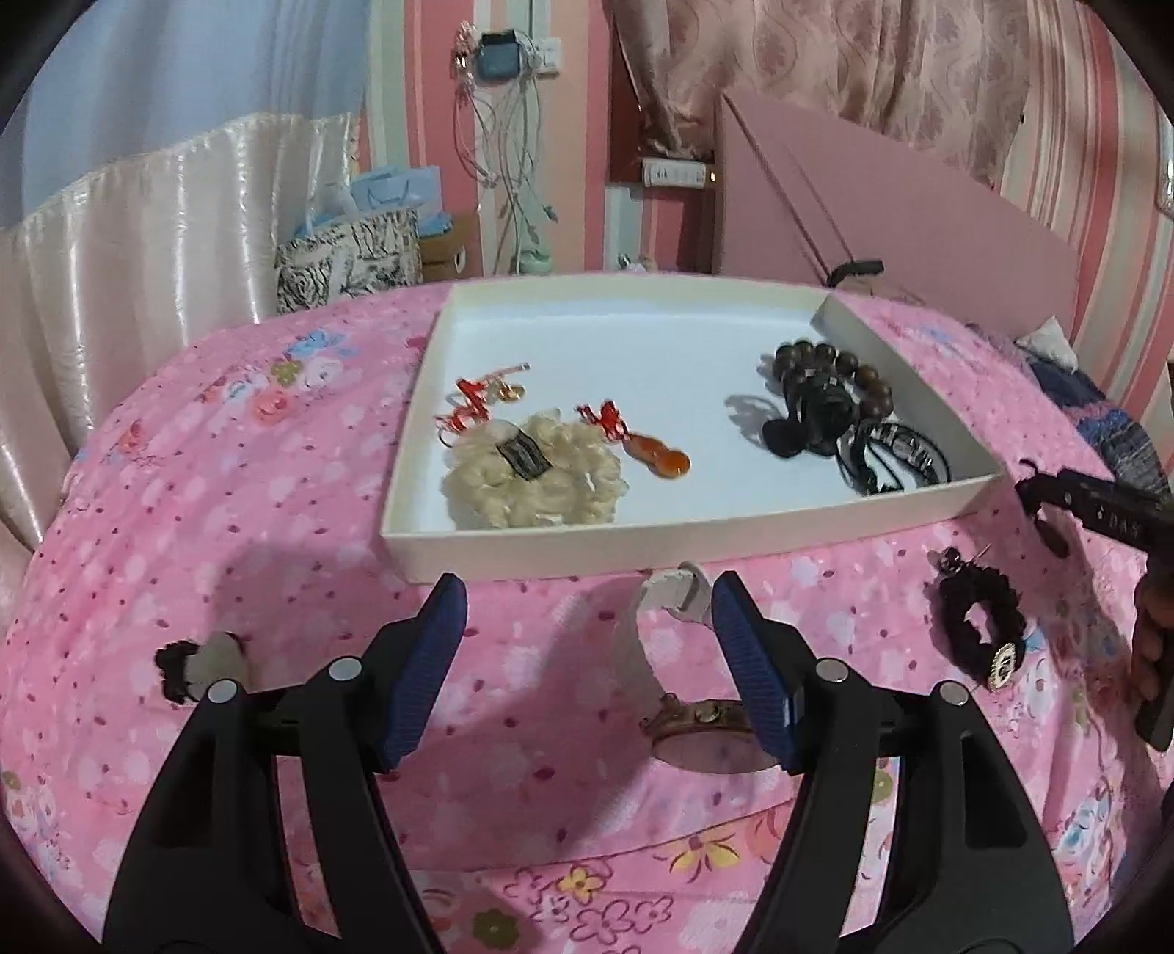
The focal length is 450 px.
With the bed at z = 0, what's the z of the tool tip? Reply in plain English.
The tips are 4.1 centimetres up.
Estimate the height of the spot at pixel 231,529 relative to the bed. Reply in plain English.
Its height is 0.0 centimetres.
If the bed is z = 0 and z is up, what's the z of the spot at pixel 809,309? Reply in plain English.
Its height is 1.5 centimetres.
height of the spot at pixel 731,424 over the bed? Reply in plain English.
It's 0.0 centimetres up.
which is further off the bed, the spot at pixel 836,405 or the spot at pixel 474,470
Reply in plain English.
It's the spot at pixel 836,405.
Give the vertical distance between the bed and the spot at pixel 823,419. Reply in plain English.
Its height is 2.7 centimetres.
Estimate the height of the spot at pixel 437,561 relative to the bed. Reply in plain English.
Its height is 1.6 centimetres.
